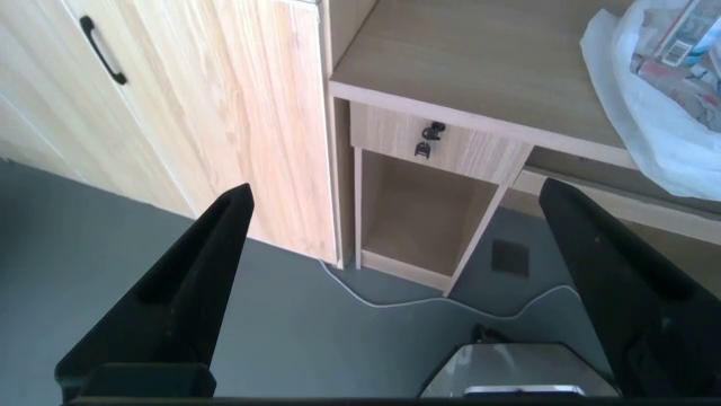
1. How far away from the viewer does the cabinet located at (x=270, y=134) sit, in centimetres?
I'd say 66.1 cm.
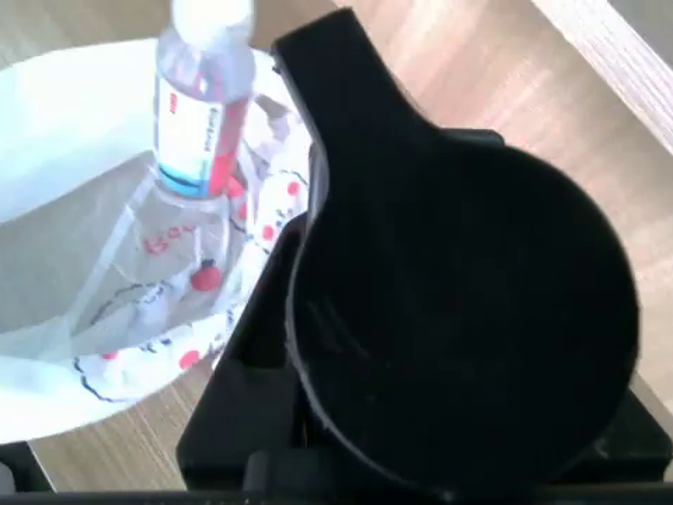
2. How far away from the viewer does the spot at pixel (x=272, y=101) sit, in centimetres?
I'd say 39.0 cm.
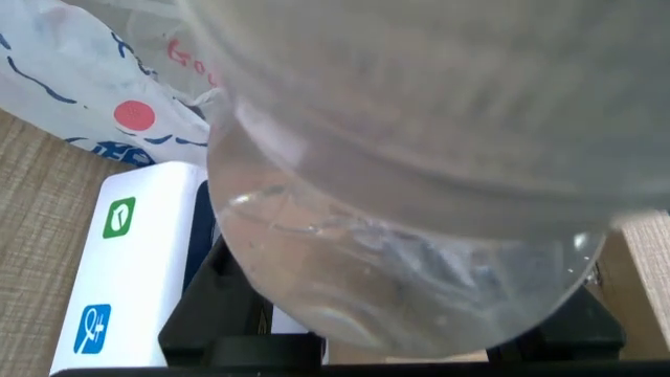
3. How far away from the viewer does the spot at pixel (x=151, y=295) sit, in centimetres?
I'd say 13.3 cm.
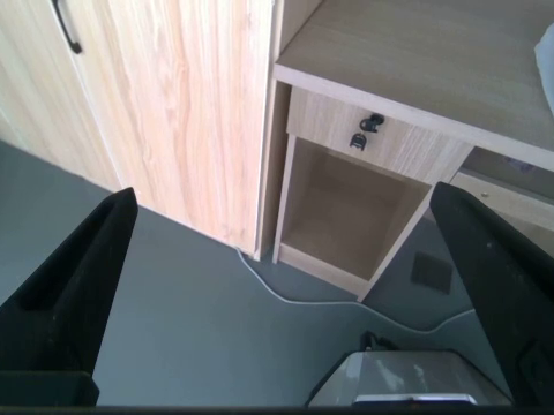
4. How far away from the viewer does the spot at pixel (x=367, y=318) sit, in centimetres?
I'd say 104.3 cm.
